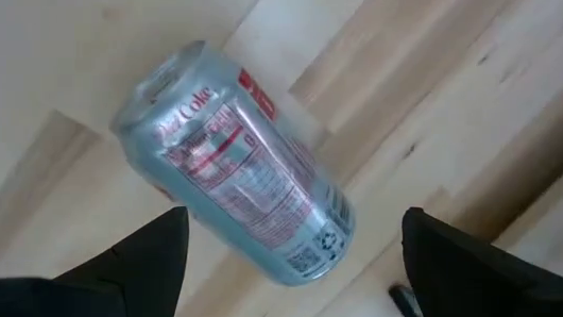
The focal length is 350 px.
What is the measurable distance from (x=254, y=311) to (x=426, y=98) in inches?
8.08

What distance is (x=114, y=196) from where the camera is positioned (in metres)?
0.193

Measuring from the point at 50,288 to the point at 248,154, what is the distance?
104 mm

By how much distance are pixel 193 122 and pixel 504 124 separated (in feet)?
0.833

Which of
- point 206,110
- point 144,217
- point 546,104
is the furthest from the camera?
point 546,104

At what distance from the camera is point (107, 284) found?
0.191ft

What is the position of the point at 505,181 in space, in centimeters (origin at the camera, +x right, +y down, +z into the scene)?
(19.4, 2.0, 30.7)

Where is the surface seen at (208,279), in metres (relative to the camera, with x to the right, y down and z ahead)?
(-0.053, 0.087, 0.243)

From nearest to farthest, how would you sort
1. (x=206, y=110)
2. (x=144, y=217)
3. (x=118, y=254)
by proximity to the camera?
(x=118, y=254) → (x=206, y=110) → (x=144, y=217)

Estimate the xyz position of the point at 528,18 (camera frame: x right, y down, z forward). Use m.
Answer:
(0.166, -0.094, 0.241)

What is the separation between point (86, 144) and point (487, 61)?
0.855 feet

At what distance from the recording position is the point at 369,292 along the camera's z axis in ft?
1.020

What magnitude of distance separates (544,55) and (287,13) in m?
0.203

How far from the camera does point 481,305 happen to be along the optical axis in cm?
7.2

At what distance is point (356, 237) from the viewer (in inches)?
10.88

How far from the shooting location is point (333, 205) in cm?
17.9

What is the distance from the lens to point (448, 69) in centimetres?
23.6

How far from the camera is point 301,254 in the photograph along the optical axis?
175 millimetres

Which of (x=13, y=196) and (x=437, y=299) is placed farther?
(x=13, y=196)

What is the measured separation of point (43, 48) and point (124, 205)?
92 millimetres

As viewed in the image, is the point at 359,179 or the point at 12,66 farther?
the point at 359,179

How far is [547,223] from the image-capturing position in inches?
10.83

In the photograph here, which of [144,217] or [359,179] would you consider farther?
[359,179]
